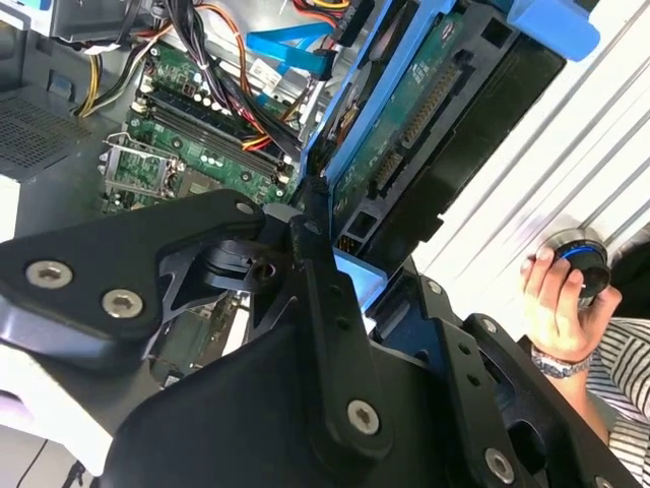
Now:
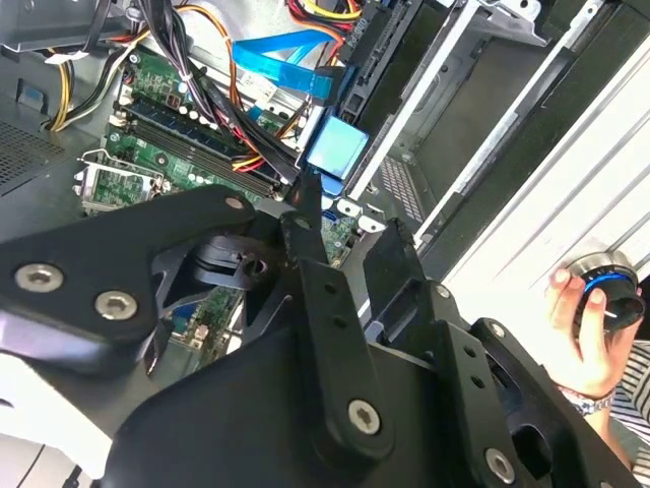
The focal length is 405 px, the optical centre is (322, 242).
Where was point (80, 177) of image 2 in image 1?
[105, 158]
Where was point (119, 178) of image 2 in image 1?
[138, 160]
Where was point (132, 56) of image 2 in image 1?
[153, 49]
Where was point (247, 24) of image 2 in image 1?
[255, 21]
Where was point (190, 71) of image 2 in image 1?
[207, 61]
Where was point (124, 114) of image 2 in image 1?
[144, 101]
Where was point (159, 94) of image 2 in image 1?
[176, 83]
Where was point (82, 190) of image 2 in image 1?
[106, 170]
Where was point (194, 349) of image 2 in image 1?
[204, 319]
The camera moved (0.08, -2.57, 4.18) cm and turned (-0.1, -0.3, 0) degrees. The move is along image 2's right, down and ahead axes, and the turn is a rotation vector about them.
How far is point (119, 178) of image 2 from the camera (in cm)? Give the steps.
Match in image 1: (138, 160)
Lens distortion: small
Without the rotation = (138, 160) rotated by (0.1, 0.3, 0) degrees = (140, 159)
Disparity in x = 140 - 119 = 21 px
Pixels from centre = 140 - 322 = -182 px
Depth = (focal length * move right - pixels from centre * move ahead) / disparity = (405 * 0.08 - (-182) * 4.18) / 21 = (32.4 - (-760.76)) / 21 = 793.16 / 21 = 37.8 cm
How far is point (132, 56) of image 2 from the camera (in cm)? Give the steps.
Match in image 1: (153, 49)
Lens distortion: small
Without the rotation = (153, 49) rotated by (0.1, 0.3, 0) degrees = (155, 49)
Disparity in x = 155 - 132 = 23 px
Pixels from centre = 155 - 322 = -167 px
Depth = (focal length * move right - pixels from centre * move ahead) / disparity = (405 * 0.08 - (-167) * 4.18) / 23 = (32.4 - (-698.06)) / 23 = 730.46 / 23 = 31.8 cm
